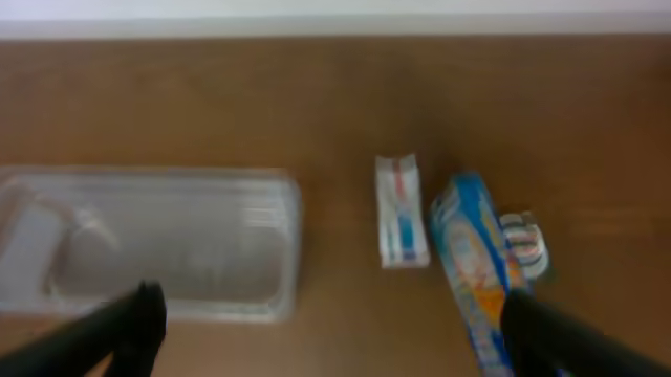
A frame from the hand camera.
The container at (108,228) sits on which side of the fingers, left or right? left
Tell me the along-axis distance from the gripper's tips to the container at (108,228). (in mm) 283
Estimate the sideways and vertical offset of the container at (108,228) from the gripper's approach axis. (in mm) 278 left, 148 down
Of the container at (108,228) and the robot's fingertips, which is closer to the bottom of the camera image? the robot's fingertips
